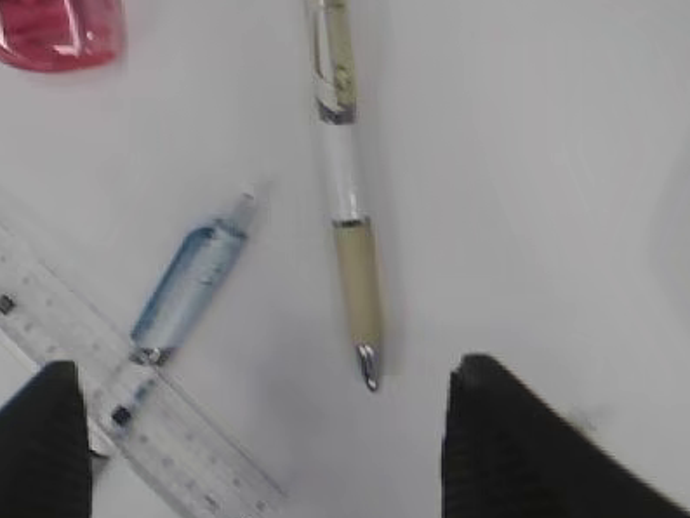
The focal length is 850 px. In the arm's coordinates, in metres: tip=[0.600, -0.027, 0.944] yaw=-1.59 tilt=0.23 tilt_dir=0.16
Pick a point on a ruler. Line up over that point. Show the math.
Ruler: pixel (66, 339)
Going straight down, the gripper lands at: (275, 187)
Offset right in the image ~ -0.068 m
Offset up in the image ~ -0.049 m
Image right, in the arm's axes = (cos(yaw), sin(yaw)) = (cos(-1.59), sin(-1.59)) = (-0.019, -1.000)
Image up, in the arm's axes = (-sin(yaw), cos(yaw)) = (1.000, -0.019)
Move = offset right * image right + offset up * image up = -0.068 * (-0.019, -1.000) + (-0.049) * (1.000, -0.019) = (-0.048, 0.069) m
Target = tip + move = (0.600, -0.027) + (-0.048, 0.069) = (0.552, 0.042) m
Distance to move = sqrt((-0.048)**2 + 0.069**2) = 0.084 m
Lined up before moving (within 0.02 m)? 0.084 >= 0.02, so no
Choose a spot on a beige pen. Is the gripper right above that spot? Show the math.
Beige pen: pixel (341, 152)
Going straight down, the gripper lands at: (275, 187)
Offset right in the image ~ 0.021 m
Offset up in the image ~ 0.012 m
Image right, in the arm's axes = (cos(yaw), sin(yaw)) = (cos(-1.59), sin(-1.59)) = (-0.019, -1.000)
Image up, in the arm's axes = (-sin(yaw), cos(yaw)) = (1.000, -0.019)
Move = offset right * image right + offset up * image up = 0.021 * (-0.019, -1.000) + 0.012 * (1.000, -0.019) = (0.012, -0.021) m
Target = tip + move = (0.600, -0.027) + (0.012, -0.021) = (0.612, -0.048) m
Distance to move = sqrt(0.012**2 + (-0.021)**2) = 0.024 m
Lined up (within 0.02 m)? 0.024 >= 0.02, so no
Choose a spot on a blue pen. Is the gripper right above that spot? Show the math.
Blue pen: pixel (199, 287)
Going straight down, the gripper lands at: (275, 187)
Offset right in the image ~ -0.023 m
Offset up in the image ~ -0.030 m
Image right, in the arm's axes = (cos(yaw), sin(yaw)) = (cos(-1.59), sin(-1.59)) = (-0.019, -1.000)
Image up, in the arm's axes = (-sin(yaw), cos(yaw)) = (1.000, -0.019)
Move = offset right * image right + offset up * image up = -0.023 * (-0.019, -1.000) + (-0.030) * (1.000, -0.019) = (-0.030, 0.024) m
Target = tip + move = (0.600, -0.027) + (-0.030, 0.024) = (0.570, -0.003) m
Distance to move = sqrt((-0.030)**2 + 0.024**2) = 0.038 m
Lined up (within 0.02 m)? 0.038 >= 0.02, so no
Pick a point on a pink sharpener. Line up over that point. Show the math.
Pink sharpener: pixel (51, 6)
Going straight down, the gripper lands at: (275, 187)
Offset right in the image ~ -0.066 m
Offset up in the image ~ 0.057 m
Image right, in the arm's axes = (cos(yaw), sin(yaw)) = (cos(-1.59), sin(-1.59)) = (-0.019, -1.000)
Image up, in the arm's axes = (-sin(yaw), cos(yaw)) = (1.000, -0.019)
Move = offset right * image right + offset up * image up = -0.066 * (-0.019, -1.000) + 0.057 * (1.000, -0.019) = (0.058, 0.065) m
Target = tip + move = (0.600, -0.027) + (0.058, 0.065) = (0.658, 0.038) m
Distance to move = sqrt(0.058**2 + 0.065**2) = 0.087 m
Lined up before moving (within 0.02 m)? 0.087 >= 0.02, so no
